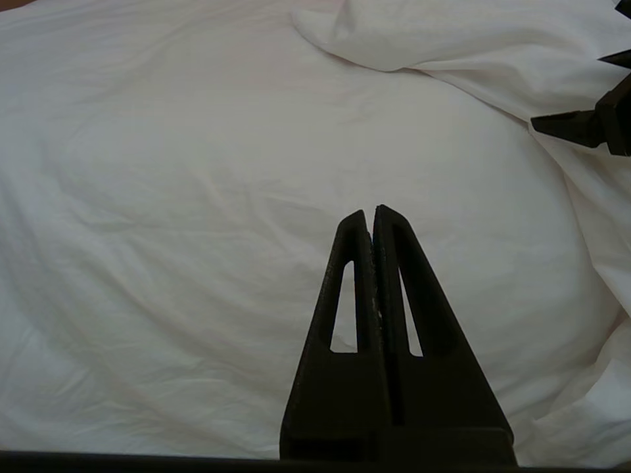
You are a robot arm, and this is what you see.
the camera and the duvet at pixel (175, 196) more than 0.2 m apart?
Yes.
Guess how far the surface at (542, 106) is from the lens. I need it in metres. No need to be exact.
0.40 m.
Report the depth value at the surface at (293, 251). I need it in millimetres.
417 mm.
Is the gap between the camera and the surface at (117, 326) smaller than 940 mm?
Yes.
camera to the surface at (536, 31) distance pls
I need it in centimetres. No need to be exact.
43 cm.
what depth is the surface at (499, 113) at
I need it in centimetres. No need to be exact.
44 cm.
